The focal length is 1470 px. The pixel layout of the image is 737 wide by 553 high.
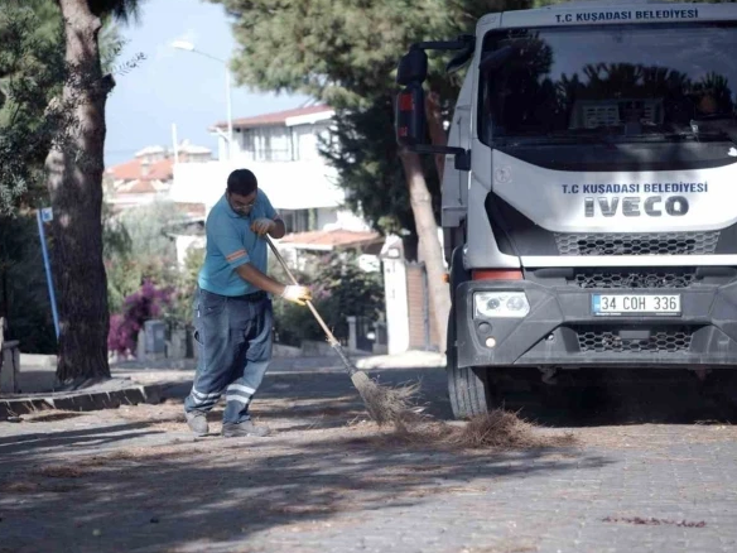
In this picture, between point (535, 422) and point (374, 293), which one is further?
point (374, 293)

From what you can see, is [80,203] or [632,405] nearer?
[632,405]

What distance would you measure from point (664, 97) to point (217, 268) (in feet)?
10.3

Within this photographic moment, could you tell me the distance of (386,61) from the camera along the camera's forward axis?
84.2ft

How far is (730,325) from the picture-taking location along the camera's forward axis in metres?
9.33

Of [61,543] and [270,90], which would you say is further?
[270,90]

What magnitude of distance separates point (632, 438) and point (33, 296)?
17.2 m

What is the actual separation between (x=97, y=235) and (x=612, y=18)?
22.1 ft

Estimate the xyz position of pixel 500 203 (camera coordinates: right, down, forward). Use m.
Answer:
(0.86, -0.47, 9.61)

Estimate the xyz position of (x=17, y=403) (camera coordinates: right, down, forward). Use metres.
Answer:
(-3.08, 1.11, 12.82)

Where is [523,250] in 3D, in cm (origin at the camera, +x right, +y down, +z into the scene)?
(101, -17, 958)

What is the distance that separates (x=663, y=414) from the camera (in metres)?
11.5

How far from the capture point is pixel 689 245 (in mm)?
9443

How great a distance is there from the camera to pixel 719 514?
6.51m

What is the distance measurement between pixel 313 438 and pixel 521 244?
1864 millimetres

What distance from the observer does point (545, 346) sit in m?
9.49

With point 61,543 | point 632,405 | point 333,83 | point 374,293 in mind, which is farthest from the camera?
point 374,293

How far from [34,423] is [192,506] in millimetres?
5553

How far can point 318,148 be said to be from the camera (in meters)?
34.1

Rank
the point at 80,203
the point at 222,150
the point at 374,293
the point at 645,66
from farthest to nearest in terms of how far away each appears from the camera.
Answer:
the point at 222,150, the point at 374,293, the point at 80,203, the point at 645,66

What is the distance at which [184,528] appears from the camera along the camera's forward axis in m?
6.15

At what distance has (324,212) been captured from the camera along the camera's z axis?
192 ft

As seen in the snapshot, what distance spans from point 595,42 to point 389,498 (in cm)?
416
